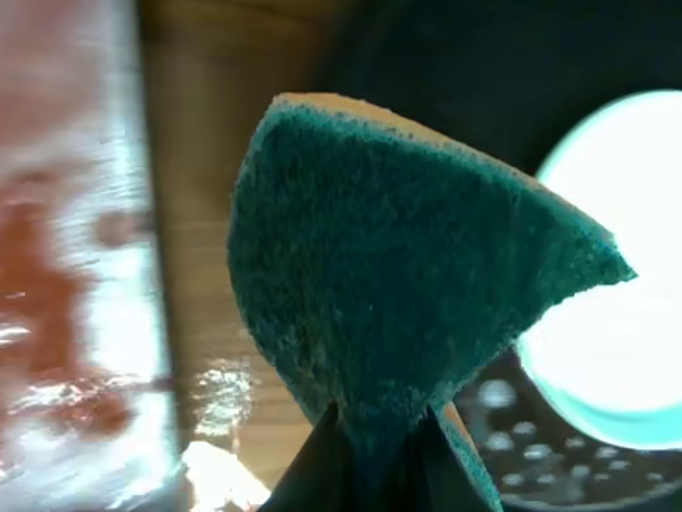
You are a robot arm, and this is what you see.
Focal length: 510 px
Operator: please estimate depth for the plate at (671, 280)
Answer in millimeters. Reply in plain English.
Robot: Measured from the camera, the plate at (671, 280) is 261 mm away.
Operator: how far apart the plate at (671, 280) and the sponge at (390, 264)
Answer in millimeters. Reply in plain English.
Robot: The distance from the plate at (671, 280) to the sponge at (390, 264) is 253 mm.
Operator: Please report the distance between the lens and the sponge at (390, 264). Answer in millimeters. Reply in plain English.
Robot: The image puts the sponge at (390, 264) at a depth of 76 mm.
Operator: How far away does the blurred rectangular tray at (2, 248) sit from the point where this was shot in millimeters? Reply in plain English.
Robot: The blurred rectangular tray at (2, 248) lies at roughly 201 mm from the camera.
Operator: Estimate how far the spot at (95, 297) lies from the blurred rectangular tray at (2, 248) in the physical scene. Answer in millimeters. Reply in plain English.
Robot: The direct distance between the blurred rectangular tray at (2, 248) and the spot at (95, 297) works out to 37 mm.
Operator: Now find how far the spot at (667, 442) is from the spot at (634, 49). Answer in millimeters. Reply in plain English.
Robot: The straight-line distance between the spot at (634, 49) and the spot at (667, 442) is 212 mm.
Operator: distance camera the spot at (95, 297)
Answer in millimeters. Reply in plain English.
Robot: The camera sees the spot at (95, 297) at a depth of 209 mm.
Operator: Is the spot at (498, 214) more than 98 mm from where the picture was taken? (yes/no)
Robot: No.
